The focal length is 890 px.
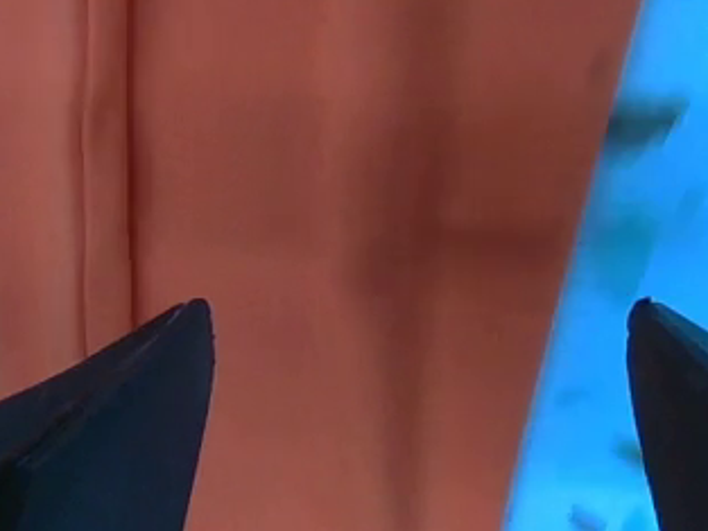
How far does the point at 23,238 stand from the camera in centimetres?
21.9

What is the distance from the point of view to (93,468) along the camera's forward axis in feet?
0.332

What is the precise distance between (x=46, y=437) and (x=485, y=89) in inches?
4.41

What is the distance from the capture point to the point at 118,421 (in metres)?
0.109

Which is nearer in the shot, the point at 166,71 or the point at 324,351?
the point at 166,71

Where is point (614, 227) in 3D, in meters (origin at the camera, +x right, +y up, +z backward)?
(0.054, 0.008, -0.182)

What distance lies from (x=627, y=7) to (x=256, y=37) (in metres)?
0.074

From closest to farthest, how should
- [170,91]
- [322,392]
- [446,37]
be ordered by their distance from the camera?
[446,37] → [170,91] → [322,392]

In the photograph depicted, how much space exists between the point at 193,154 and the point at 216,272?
2.8 cm

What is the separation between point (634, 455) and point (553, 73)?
93 mm

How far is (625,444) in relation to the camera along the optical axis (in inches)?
8.03

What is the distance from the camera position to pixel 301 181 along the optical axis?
19.3 centimetres

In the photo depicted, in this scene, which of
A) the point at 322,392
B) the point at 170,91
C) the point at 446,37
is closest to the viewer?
the point at 446,37

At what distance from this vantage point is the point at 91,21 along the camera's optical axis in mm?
188

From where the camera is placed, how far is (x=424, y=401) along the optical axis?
0.210 metres

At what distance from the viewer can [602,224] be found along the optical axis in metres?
0.182

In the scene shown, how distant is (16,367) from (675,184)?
0.168 meters

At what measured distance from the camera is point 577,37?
0.165m

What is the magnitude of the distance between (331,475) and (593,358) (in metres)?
0.073

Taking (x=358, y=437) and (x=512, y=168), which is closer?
(x=512, y=168)

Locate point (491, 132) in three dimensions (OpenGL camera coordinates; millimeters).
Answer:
(28, 27, -178)

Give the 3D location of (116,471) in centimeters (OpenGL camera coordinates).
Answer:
(-2.8, -2.4, -10.8)

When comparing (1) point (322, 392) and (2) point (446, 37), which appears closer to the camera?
(2) point (446, 37)
